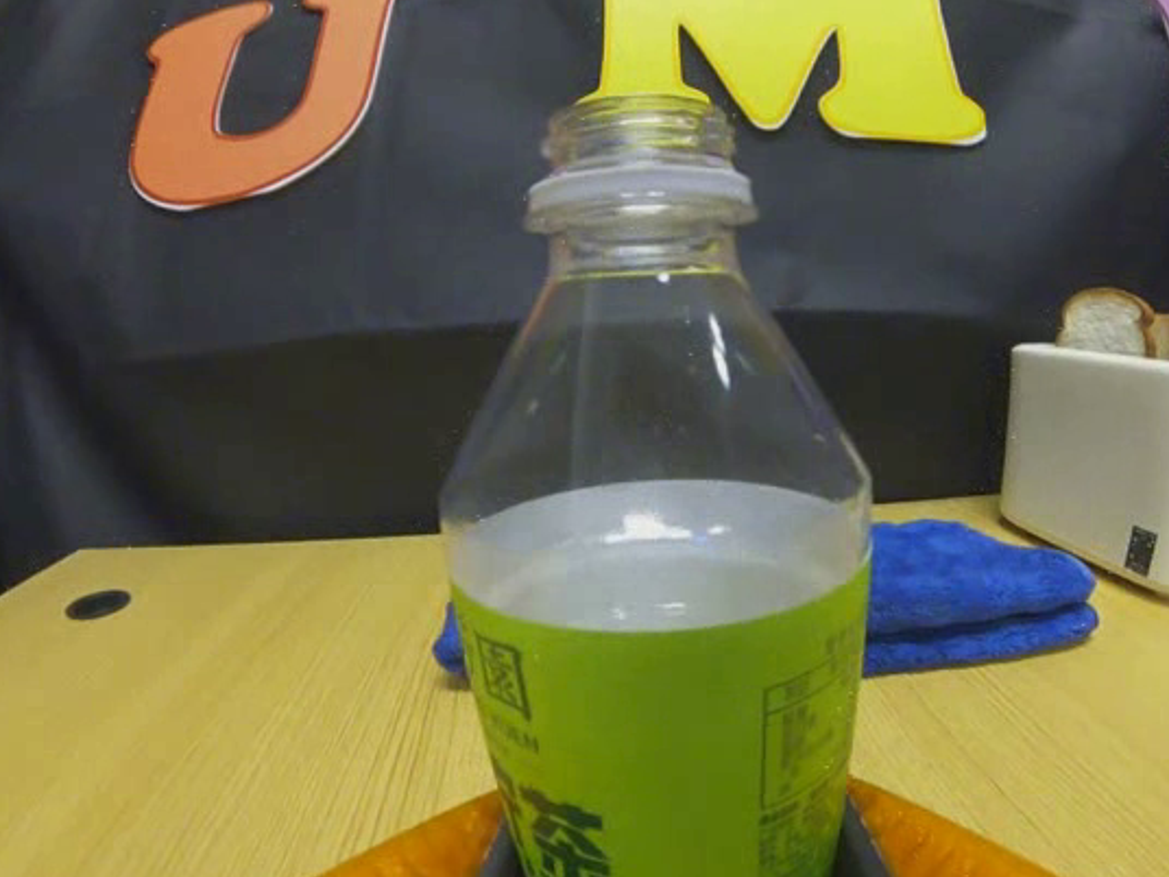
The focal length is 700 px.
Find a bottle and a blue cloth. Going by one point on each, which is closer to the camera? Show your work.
Bottle: pixel (657, 526), depth ≈ 7.8 cm
Blue cloth: pixel (978, 598), depth ≈ 29.5 cm
Compare the depths: 7.8 < 29.5
Closer to the camera: bottle
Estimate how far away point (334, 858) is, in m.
0.179
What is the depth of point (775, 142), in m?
0.429
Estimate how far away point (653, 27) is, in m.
0.392
